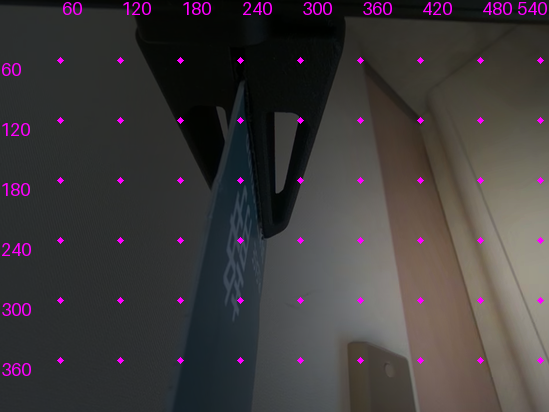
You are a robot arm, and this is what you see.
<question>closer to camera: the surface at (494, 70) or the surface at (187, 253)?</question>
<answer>surface at (187, 253)</answer>
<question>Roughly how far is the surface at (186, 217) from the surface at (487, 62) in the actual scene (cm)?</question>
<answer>93.8</answer>
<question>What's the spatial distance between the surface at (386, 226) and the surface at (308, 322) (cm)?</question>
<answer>26.1</answer>
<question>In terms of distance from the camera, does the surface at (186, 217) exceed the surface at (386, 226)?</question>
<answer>No.</answer>
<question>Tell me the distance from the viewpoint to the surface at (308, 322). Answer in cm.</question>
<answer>36.3</answer>
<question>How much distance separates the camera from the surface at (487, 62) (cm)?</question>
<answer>92.3</answer>
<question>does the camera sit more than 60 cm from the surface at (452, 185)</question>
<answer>Yes.</answer>
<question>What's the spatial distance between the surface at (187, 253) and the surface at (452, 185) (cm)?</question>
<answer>75.8</answer>
